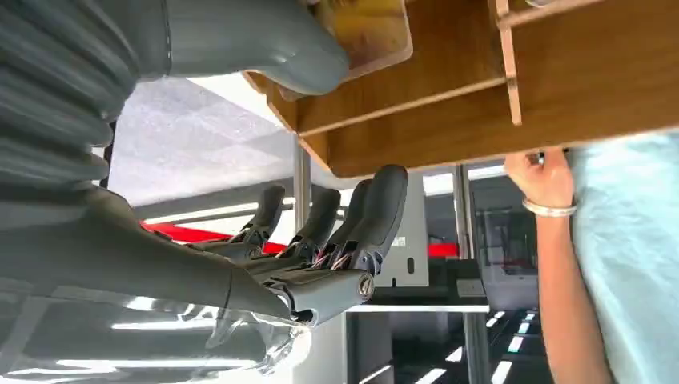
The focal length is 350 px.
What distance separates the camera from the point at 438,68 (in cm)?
14.3

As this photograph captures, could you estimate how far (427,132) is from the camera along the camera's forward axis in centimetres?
17.4

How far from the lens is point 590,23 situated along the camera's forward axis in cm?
14.9

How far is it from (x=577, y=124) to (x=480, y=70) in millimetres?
51

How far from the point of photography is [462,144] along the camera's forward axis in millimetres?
166

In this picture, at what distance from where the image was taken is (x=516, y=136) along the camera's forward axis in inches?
6.14

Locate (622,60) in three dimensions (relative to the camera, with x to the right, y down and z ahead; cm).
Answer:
(11.7, -5.6, 14.2)

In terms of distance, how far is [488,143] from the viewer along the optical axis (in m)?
0.161

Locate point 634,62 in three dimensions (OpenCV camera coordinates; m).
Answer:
(0.120, -0.054, 0.140)

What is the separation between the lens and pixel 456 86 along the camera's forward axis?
138 mm

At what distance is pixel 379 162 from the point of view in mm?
183

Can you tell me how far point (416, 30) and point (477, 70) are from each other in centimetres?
3.6

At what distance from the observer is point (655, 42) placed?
0.138 metres

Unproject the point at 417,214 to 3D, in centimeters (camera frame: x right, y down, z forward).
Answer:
(23.9, 6.2, 107.0)

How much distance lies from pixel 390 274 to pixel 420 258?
103 millimetres

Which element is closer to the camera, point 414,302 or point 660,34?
point 660,34

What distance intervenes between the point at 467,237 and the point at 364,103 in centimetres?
129.8

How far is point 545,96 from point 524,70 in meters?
0.016

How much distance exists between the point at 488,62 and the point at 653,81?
0.067m

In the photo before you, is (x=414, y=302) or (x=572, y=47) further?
(x=414, y=302)
